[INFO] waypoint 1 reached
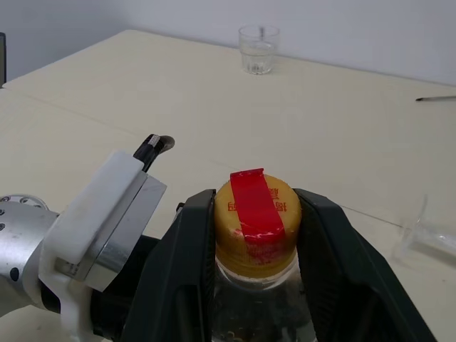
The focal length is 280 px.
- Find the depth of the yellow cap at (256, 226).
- 3.0 inches
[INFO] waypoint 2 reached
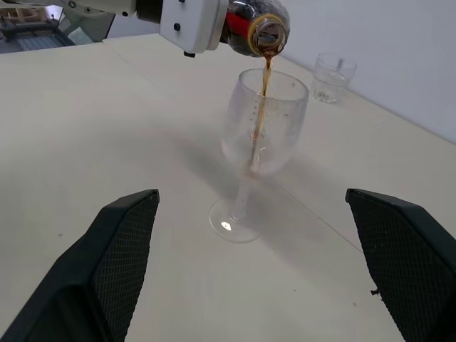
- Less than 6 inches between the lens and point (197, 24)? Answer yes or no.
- No
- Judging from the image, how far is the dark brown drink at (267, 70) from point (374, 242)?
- 7.7 inches
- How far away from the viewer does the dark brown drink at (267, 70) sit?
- 9.7 inches
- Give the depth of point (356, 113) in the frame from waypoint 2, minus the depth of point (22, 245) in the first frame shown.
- 18.2 inches
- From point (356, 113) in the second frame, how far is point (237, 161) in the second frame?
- 17.9 inches
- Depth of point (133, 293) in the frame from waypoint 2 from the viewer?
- 3.0 inches
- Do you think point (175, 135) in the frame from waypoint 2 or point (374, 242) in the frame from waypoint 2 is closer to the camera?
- Point (374, 242) in the frame from waypoint 2
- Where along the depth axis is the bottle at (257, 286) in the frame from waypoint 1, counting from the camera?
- 3.6 inches
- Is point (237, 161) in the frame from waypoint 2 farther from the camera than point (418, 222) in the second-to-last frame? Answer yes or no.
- No
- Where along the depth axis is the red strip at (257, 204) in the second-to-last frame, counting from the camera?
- 3.3 inches
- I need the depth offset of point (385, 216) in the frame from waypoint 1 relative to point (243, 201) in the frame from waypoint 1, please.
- 9.9 inches
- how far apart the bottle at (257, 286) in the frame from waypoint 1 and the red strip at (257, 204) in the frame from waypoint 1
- 1.1 inches
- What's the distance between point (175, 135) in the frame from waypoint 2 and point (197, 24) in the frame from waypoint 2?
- 10.4 inches
